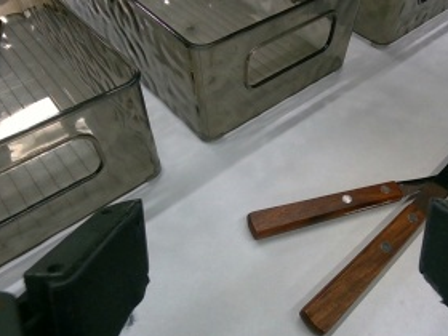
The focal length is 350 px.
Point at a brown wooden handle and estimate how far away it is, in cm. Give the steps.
Pixel: (276, 220)
Endpoints: (250, 226), (401, 189)
Size in the image = sqrt((401 - 250)**2 + (226 - 189)**2) = 155 px
Actual size ~ 9.8 cm
Distance from the camera = focal length * actual size / size in the image = 350 * 9.8 / 155 = 22.1 cm
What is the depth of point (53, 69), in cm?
28.6
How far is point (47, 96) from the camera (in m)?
0.267
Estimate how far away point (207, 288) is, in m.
0.188
